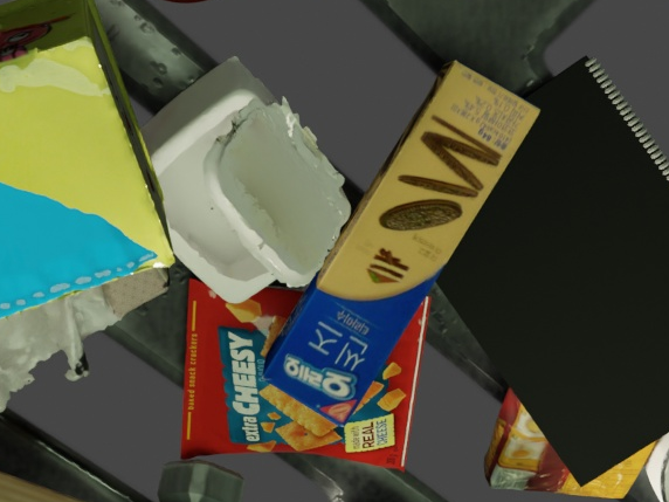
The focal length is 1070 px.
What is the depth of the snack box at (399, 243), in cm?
59.9
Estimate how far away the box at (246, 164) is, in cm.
56.5
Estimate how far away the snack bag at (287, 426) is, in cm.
66.6
